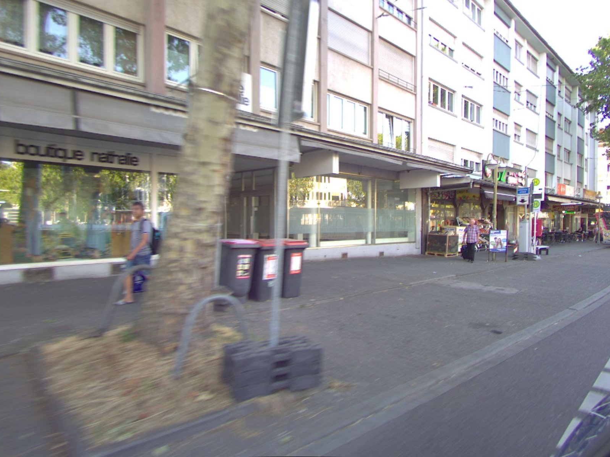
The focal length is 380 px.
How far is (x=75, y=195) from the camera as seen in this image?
891 cm

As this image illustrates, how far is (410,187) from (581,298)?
10.3m

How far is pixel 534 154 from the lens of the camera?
95.3 ft

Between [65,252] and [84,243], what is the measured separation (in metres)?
0.43

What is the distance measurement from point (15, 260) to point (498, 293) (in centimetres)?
990

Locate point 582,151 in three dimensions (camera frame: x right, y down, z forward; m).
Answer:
(28.26, -7.60, 39.00)

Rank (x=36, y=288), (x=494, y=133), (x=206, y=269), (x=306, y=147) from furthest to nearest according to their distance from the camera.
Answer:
(x=494, y=133)
(x=306, y=147)
(x=36, y=288)
(x=206, y=269)

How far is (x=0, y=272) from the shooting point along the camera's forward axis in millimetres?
7098

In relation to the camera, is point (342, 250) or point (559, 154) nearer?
point (342, 250)

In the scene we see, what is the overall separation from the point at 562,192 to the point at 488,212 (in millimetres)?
7066

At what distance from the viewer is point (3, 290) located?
6448 millimetres

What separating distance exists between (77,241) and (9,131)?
2780 mm

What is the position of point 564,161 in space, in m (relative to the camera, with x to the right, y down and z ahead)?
(23.66, -5.91, 34.98)

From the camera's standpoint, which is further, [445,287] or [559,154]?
[559,154]

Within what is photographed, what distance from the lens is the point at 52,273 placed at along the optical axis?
7.68 metres

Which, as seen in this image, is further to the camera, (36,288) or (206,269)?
(36,288)

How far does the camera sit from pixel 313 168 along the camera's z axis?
1136cm

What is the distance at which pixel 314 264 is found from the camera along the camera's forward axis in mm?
11456

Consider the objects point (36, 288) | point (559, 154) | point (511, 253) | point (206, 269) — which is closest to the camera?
point (206, 269)

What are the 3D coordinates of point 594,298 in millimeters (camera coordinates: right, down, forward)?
(6003, 1401, 7998)

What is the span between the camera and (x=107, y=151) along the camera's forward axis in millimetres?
8431

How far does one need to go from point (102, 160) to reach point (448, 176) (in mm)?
13883

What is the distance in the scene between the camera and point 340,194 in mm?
21479
